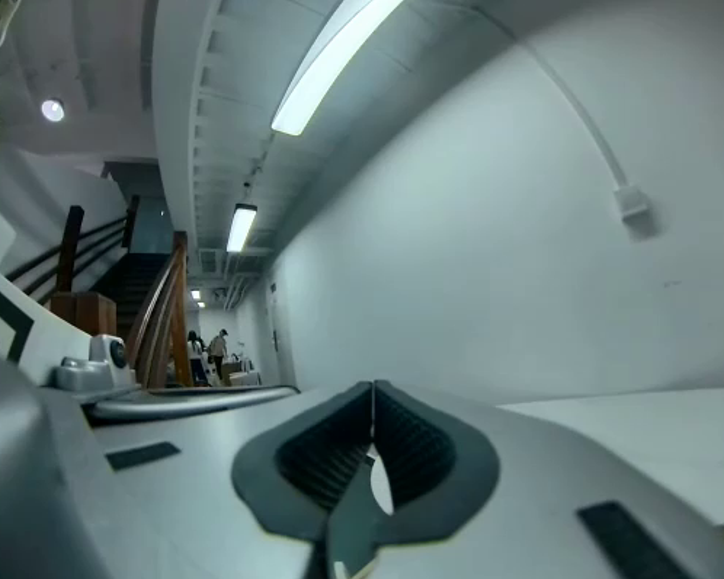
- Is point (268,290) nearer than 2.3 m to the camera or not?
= No
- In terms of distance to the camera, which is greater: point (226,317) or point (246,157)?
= point (226,317)
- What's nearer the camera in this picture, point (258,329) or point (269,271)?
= point (269,271)
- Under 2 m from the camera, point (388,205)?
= Yes
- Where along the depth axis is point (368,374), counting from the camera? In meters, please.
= 1.46
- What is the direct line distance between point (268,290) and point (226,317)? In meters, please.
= 2.91
